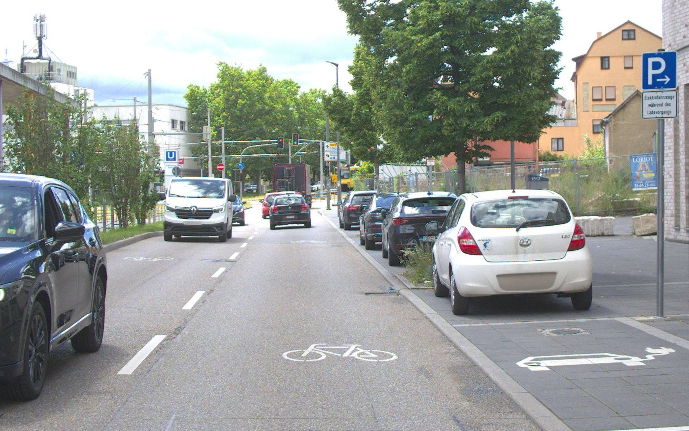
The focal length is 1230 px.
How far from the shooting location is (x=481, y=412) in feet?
29.1

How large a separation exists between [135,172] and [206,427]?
3371cm

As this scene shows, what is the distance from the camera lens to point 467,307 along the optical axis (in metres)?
14.8

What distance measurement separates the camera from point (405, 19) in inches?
814

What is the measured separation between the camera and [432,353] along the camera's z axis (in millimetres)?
11909

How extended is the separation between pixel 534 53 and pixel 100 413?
11.9m

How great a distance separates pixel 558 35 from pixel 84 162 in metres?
14.8

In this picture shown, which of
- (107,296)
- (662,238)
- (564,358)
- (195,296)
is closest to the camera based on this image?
(564,358)

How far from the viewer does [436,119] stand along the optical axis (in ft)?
63.3

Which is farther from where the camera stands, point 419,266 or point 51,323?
point 419,266

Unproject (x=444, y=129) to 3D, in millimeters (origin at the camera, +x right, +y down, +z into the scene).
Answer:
(1615, -1291, 19511)

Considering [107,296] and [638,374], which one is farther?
[107,296]

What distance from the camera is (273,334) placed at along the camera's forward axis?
534 inches

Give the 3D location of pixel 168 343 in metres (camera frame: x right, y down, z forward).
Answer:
(-1.78, 1.34, 12.59)

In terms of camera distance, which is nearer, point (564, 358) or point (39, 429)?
point (39, 429)

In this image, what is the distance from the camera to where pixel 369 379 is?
400 inches

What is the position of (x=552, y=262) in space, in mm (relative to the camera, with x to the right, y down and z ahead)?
(2484, 600, 14535)

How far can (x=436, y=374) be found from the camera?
34.3 ft

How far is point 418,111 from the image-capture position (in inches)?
767

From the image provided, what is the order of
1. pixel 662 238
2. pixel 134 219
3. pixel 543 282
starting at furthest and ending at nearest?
pixel 134 219 > pixel 662 238 > pixel 543 282

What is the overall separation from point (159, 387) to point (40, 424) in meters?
1.69

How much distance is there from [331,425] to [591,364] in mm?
3386

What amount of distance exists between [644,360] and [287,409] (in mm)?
3595
